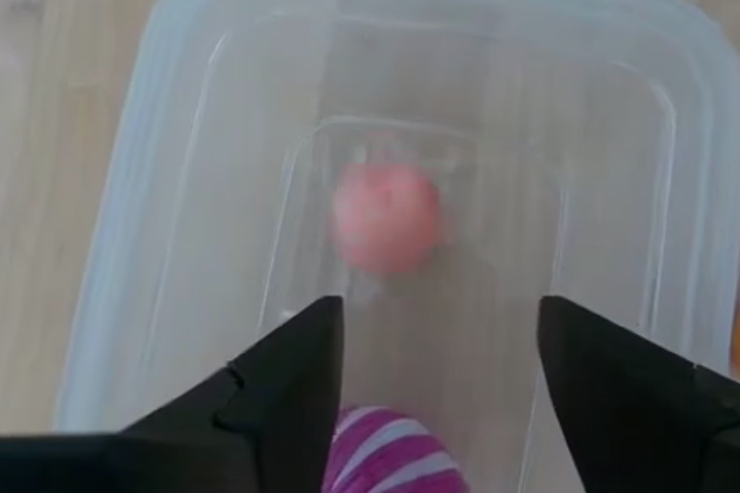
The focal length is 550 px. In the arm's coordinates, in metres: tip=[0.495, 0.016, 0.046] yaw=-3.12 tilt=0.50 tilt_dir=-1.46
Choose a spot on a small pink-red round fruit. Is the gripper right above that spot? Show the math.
Small pink-red round fruit: pixel (388, 225)
Spot straight below the gripper: (440, 322)
Error right in the picture ≈ -0.013 m
Error up in the picture ≈ 0.024 m
Picture right, in the arm's axes = (cos(yaw), sin(yaw)) = (cos(-3.12), sin(-3.12)) = (-1.000, -0.022)
Picture up, in the arm's axes = (-sin(yaw), cos(yaw)) = (0.022, -1.000)
Move = error right × picture right + error up × picture up = -0.013 × (-1.000, -0.022) + 0.024 × (0.022, -1.000) = (0.014, -0.024) m
Goal = tip + move = (0.495, 0.016) + (0.014, -0.024) = (0.509, -0.008) m
Length of the move = √(0.014² + (-0.024)²) = 0.028 m
Lined up (within 0.02 m)? 0.028 ≥ 0.02, so no
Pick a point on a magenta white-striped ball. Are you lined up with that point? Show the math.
Magenta white-striped ball: pixel (393, 480)
Spot straight below the gripper: (440, 322)
Error right in the picture ≈ -0.012 m
Error up in the picture ≈ -0.031 m
Picture right, in the arm's axes = (cos(yaw), sin(yaw)) = (cos(-3.12), sin(-3.12)) = (-1.000, -0.022)
Picture up, in the arm's axes = (-sin(yaw), cos(yaw)) = (0.022, -1.000)
Move = error right × picture right + error up × picture up = -0.012 × (-1.000, -0.022) + (-0.031) × (0.022, -1.000) = (0.011, 0.031) m
Goal = tip + move = (0.495, 0.016) + (0.011, 0.031) = (0.506, 0.047) m
Length of the move = √(0.011² + 0.031²) = 0.033 m
Lined up (within 0.02 m)? 0.033 ≥ 0.02, so no
